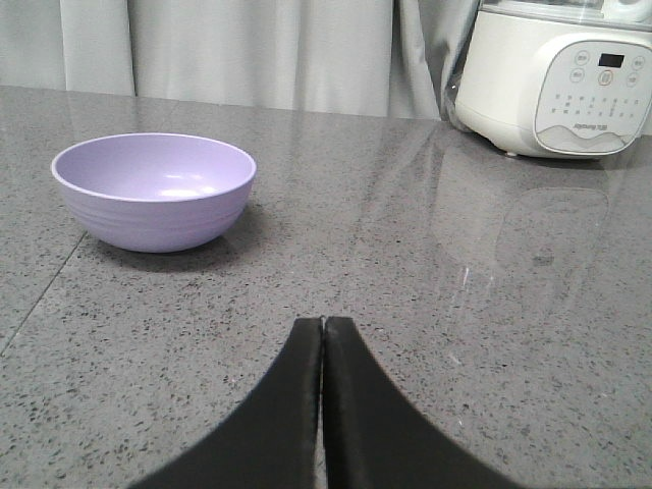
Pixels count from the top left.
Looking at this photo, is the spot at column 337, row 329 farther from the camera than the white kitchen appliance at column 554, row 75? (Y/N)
N

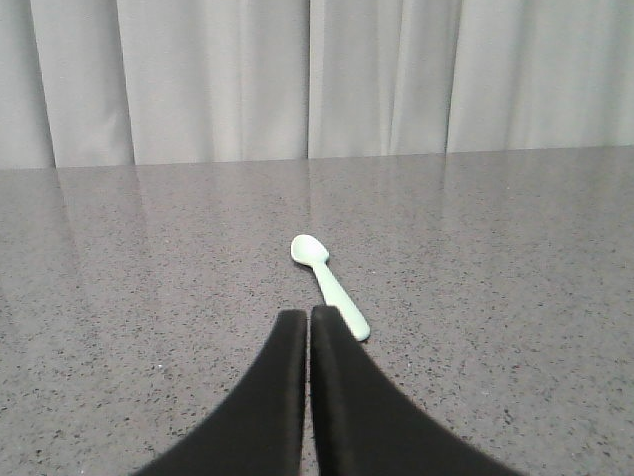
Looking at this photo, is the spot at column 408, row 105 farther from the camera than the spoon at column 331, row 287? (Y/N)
Y

